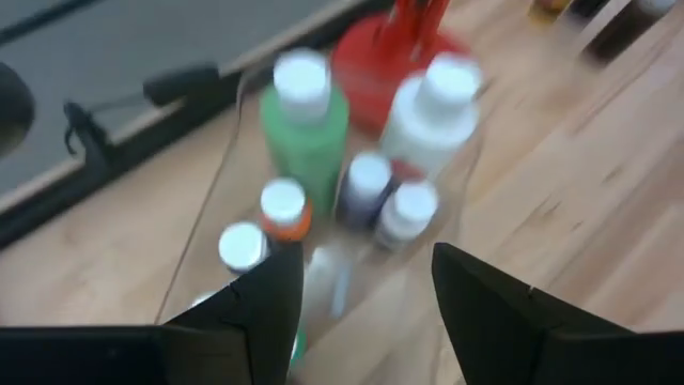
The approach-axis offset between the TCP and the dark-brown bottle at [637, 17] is 29.3 cm.
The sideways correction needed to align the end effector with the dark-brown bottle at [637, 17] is 28.7 cm to the right.
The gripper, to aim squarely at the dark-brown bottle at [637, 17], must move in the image up.
